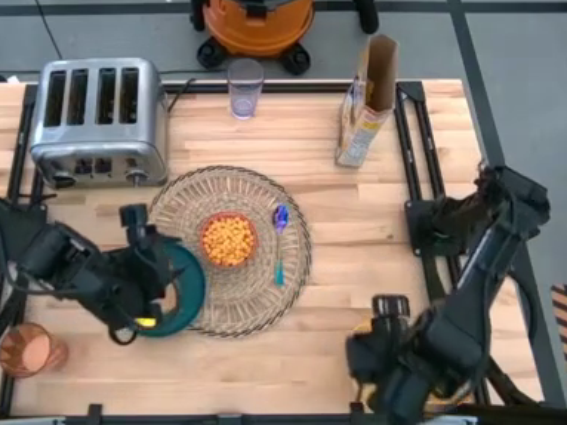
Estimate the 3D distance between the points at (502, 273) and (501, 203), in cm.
8.9
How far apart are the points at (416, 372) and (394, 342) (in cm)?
8.8
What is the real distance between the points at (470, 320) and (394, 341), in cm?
14.2
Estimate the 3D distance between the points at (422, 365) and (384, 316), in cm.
15.2
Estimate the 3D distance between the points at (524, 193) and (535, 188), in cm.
1.7
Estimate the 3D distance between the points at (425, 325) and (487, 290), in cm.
8.7
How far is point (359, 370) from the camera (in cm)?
66.5
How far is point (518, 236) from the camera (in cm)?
57.9
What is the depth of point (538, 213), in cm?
58.9
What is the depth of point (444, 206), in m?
0.90
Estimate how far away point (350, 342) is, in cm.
68.6
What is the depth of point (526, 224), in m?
0.58
